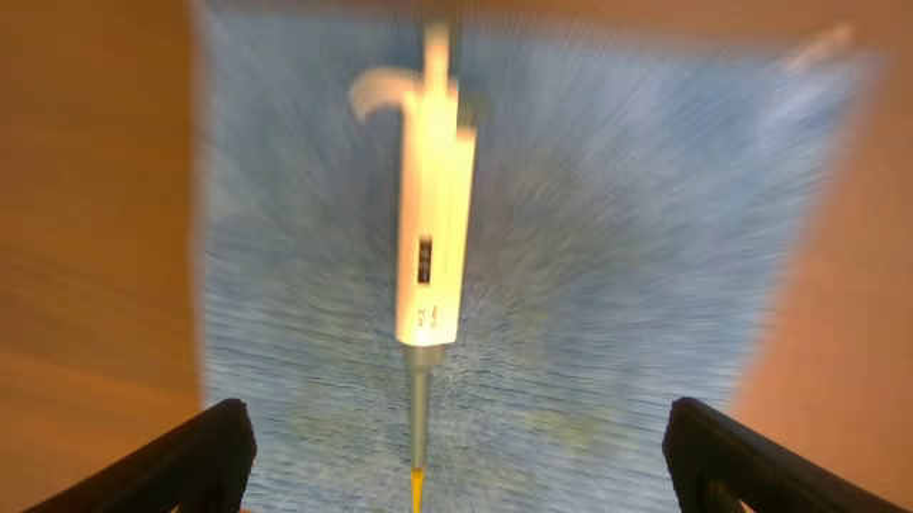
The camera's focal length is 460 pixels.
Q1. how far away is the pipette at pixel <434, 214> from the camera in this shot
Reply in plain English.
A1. 22.8 cm, roughly.

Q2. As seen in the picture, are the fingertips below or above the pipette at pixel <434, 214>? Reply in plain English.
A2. The fingertips appear below the pipette at pixel <434, 214> in the picture.

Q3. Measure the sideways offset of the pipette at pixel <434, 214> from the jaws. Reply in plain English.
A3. Roughly 1.5 cm to the left.

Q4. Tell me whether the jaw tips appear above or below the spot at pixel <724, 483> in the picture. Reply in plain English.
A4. In the picture, the jaw tips are above the spot at pixel <724, 483>.

